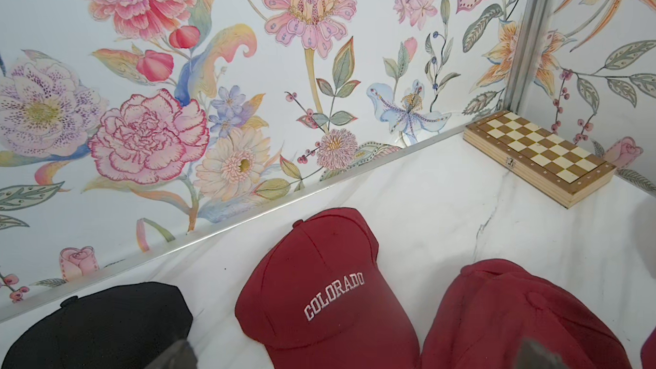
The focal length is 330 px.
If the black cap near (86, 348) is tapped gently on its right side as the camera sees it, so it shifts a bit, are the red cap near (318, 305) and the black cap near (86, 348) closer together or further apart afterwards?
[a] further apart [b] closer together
a
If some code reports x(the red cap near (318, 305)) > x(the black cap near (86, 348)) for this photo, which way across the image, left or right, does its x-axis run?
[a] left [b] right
b
